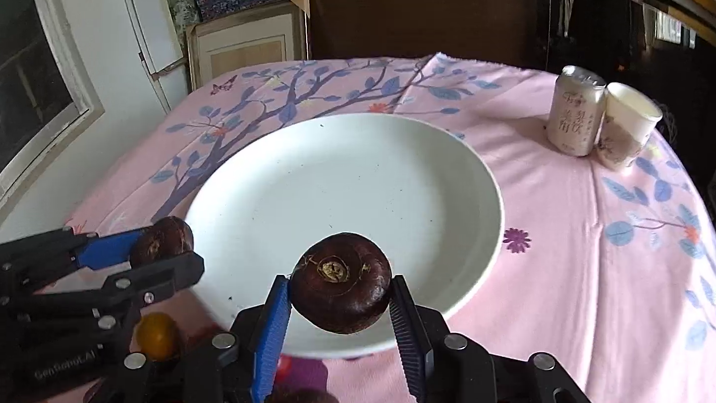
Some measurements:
How wide is the dark chestnut seen at column 340, row 281 where the fingers would close on it? Use a full sentence. Side to side, the width of the dark chestnut seen at column 340, row 281 is about 39 millimetres.
What distance separates the dark chestnut seen at column 340, row 281 from the small drink can seen at column 577, row 109? Use a full sentence. From the dark chestnut seen at column 340, row 281 to the small drink can seen at column 577, row 109 it is 303 millimetres.
the dark chestnut seen at column 340, row 281 or the small drink can nearer to camera
Use a full sentence. Of the dark chestnut seen at column 340, row 281 and the small drink can, the lower depth value goes to the dark chestnut.
From where this photo was taken, how far away is the white oval plate? Use a full sentence. The distance between the lens and the white oval plate is 277 millimetres.
